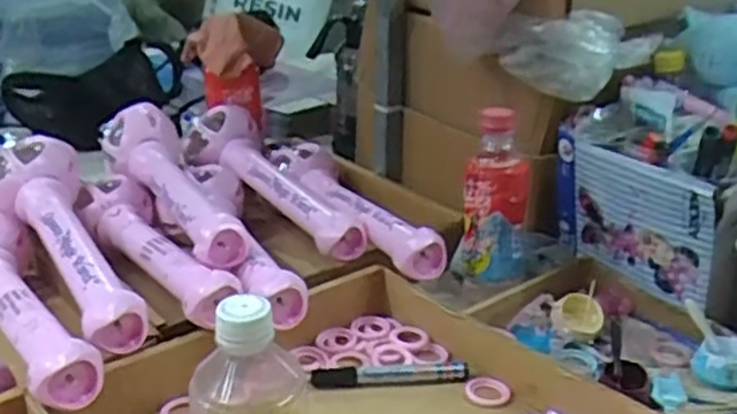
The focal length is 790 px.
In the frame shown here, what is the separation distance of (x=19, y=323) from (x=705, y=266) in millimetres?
581

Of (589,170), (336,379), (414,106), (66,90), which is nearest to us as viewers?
(336,379)

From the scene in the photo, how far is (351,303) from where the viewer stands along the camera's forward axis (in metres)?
0.741

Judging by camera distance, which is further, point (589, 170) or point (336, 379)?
point (589, 170)

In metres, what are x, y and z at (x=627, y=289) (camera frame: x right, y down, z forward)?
(0.260, 0.083, 0.792)

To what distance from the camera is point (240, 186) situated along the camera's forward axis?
89.7 centimetres

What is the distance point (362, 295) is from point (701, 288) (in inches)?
12.20

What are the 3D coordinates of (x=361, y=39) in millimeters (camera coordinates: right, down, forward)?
(-9, -212, 998)

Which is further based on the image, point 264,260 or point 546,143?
point 546,143

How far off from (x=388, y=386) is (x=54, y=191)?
15.13 inches

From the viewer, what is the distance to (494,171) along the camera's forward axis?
2.359 ft

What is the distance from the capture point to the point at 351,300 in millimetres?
740

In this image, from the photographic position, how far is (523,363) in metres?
0.659

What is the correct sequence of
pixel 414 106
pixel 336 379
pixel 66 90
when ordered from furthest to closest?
pixel 66 90
pixel 414 106
pixel 336 379

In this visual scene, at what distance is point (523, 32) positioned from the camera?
2.614 ft

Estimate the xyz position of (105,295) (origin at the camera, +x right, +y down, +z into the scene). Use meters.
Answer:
(-0.210, 0.070, 0.629)

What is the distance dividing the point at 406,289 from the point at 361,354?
0.076 m

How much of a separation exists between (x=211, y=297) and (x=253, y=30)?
19.45 inches

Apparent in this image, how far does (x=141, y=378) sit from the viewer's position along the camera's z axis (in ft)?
2.043

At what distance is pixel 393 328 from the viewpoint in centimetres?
74.4

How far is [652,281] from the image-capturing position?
2.494 feet

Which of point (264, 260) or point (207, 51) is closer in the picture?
point (264, 260)

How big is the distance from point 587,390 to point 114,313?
0.367 m
